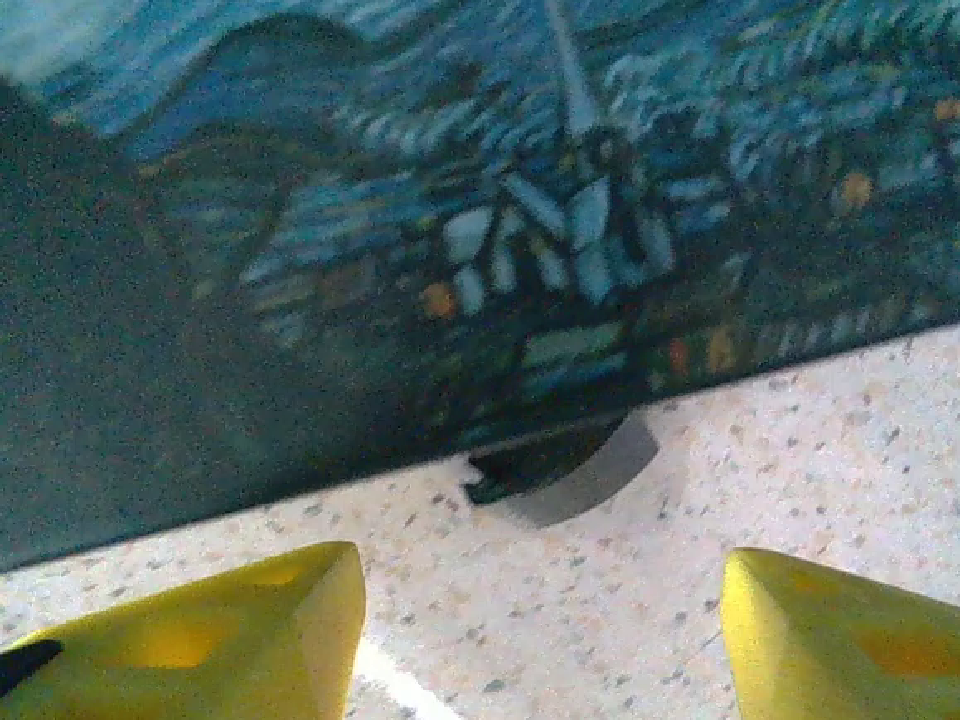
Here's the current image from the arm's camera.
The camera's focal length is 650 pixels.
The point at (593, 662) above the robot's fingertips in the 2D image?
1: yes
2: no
2

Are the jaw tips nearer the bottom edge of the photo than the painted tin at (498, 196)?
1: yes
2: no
1

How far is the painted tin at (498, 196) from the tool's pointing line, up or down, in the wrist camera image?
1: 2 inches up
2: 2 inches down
1

